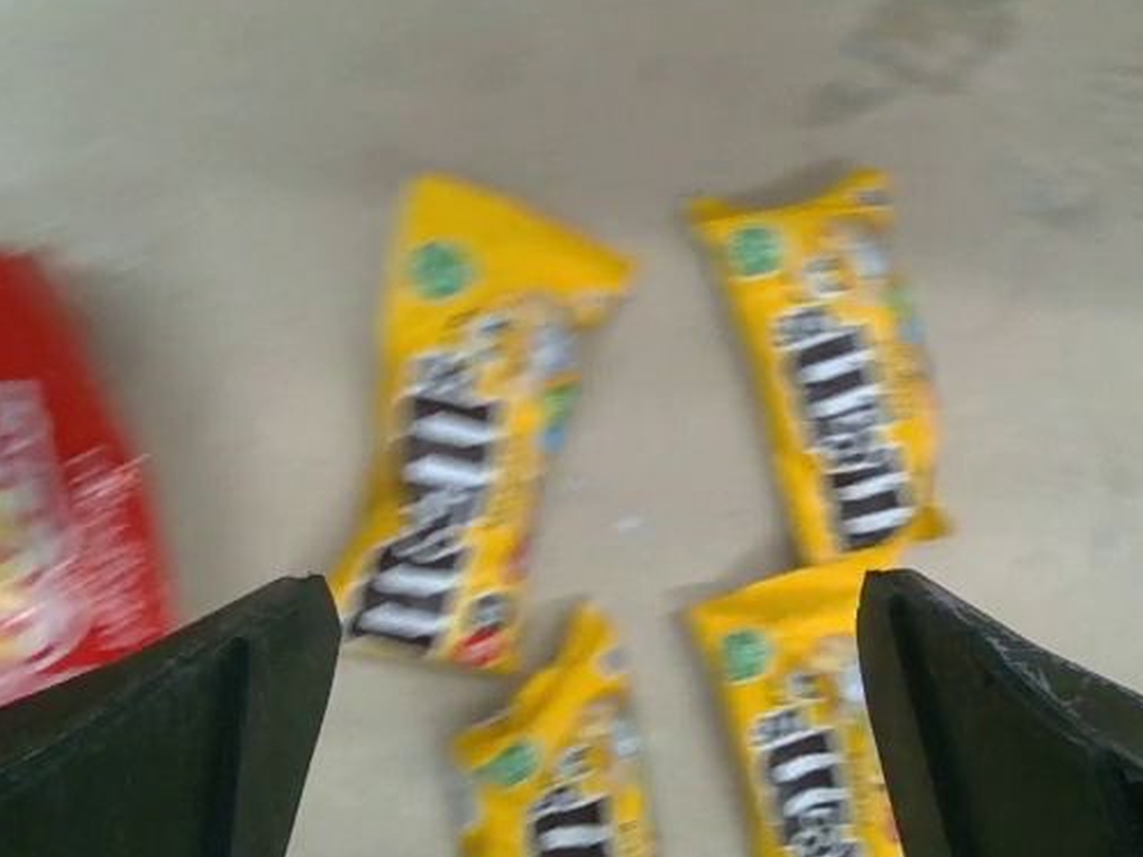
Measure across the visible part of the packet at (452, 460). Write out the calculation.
Actual size ≈ 12.1 cm
Edges: (397, 653), (526, 208)
Size in the image = √((526 - 397)² + (653 - 208)²) = 463 px
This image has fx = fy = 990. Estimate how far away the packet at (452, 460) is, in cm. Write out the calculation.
Distance from the camera = focal length × actual size / size in the image = 990 × 12.1 / 463 = 25.9 cm
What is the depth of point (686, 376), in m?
0.302
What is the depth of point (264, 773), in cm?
12.0
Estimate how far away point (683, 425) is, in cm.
30.3
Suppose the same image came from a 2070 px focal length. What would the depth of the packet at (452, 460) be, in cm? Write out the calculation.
Distance from the camera = focal length × actual size / size in the image = 2070 × 12.1 / 463 = 54.1 cm
